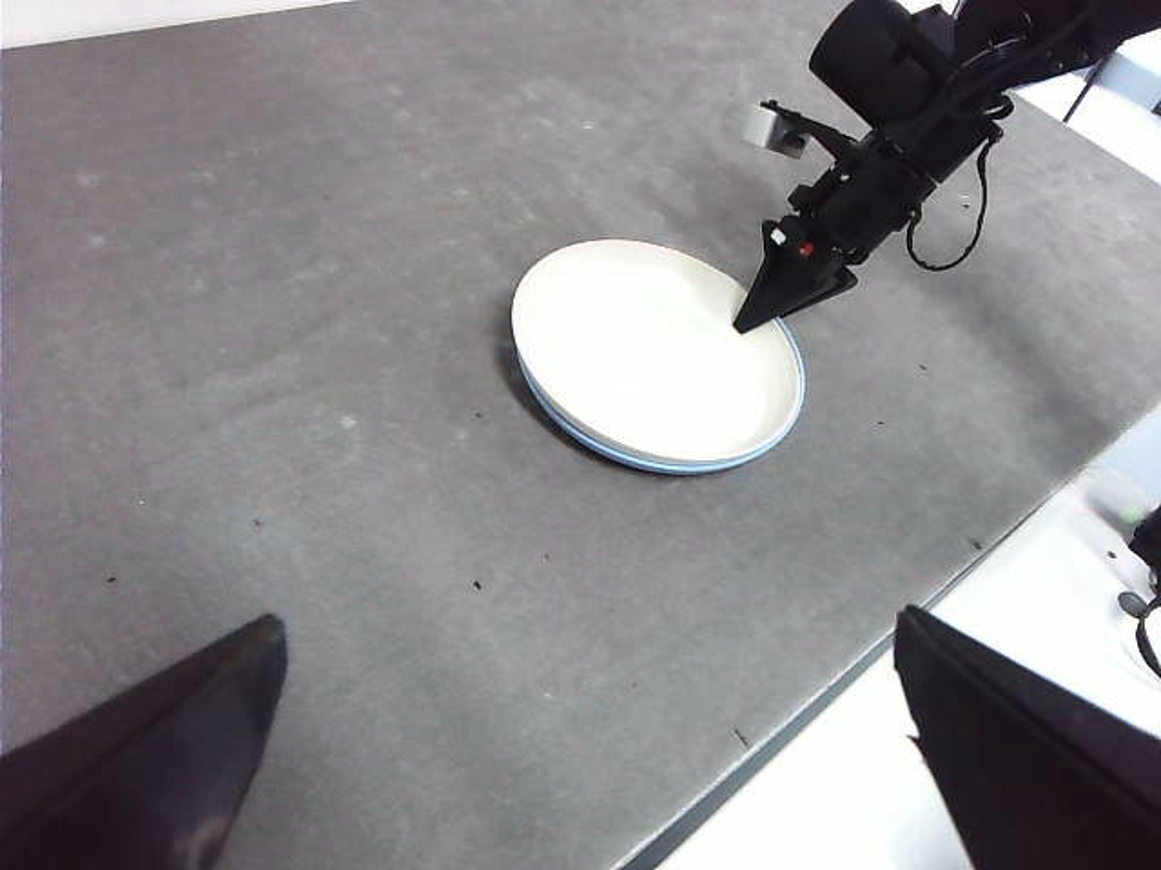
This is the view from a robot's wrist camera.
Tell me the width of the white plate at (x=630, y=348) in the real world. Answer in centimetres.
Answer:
I'd estimate 19.9 centimetres.
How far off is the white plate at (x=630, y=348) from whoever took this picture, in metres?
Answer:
The white plate at (x=630, y=348) sits about 0.571 metres away.
